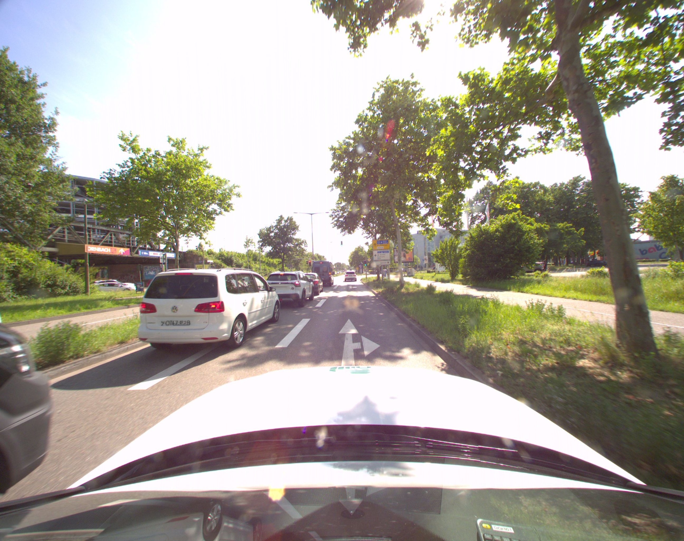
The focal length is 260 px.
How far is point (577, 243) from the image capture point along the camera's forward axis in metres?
50.1

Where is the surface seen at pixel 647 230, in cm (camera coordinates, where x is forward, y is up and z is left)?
(1523, 225, -1790)

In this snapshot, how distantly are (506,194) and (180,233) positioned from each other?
24066 mm

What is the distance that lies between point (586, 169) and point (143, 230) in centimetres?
2728

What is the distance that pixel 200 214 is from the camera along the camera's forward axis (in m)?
20.5

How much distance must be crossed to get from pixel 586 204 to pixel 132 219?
280 feet

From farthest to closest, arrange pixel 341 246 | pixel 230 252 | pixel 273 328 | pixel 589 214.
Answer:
1. pixel 589 214
2. pixel 230 252
3. pixel 341 246
4. pixel 273 328

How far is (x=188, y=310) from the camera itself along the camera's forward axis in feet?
15.2

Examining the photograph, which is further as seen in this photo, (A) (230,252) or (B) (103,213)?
(A) (230,252)

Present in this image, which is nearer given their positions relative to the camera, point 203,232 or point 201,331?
point 201,331

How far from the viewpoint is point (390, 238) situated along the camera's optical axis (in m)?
32.4

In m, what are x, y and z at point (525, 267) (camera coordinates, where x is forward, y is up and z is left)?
(18.88, 0.09, -13.17)

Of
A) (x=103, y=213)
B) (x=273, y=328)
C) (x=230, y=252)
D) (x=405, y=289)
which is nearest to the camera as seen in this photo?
(x=273, y=328)

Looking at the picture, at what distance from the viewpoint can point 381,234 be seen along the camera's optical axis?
32352 mm

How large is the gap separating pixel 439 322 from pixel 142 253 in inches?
1946

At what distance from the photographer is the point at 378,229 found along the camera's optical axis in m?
34.1

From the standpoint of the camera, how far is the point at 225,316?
4.88 meters

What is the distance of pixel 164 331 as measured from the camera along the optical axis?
14.9ft

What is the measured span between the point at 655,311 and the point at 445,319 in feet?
24.1

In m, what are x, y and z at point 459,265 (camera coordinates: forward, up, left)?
(28.70, 0.43, -12.59)

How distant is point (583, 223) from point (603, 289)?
72791 millimetres

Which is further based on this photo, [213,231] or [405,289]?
[213,231]

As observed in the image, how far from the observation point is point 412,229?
31.3m
